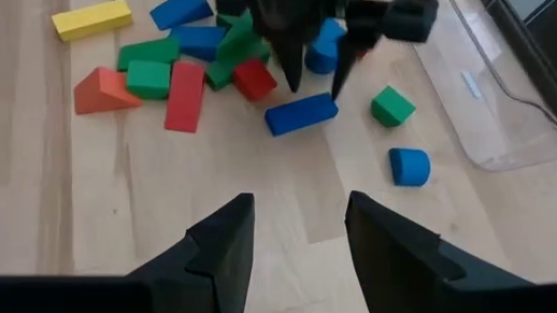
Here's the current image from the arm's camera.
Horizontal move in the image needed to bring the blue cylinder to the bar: left.
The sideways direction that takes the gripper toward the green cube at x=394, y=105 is right.
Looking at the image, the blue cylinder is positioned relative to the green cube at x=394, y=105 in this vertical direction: down.
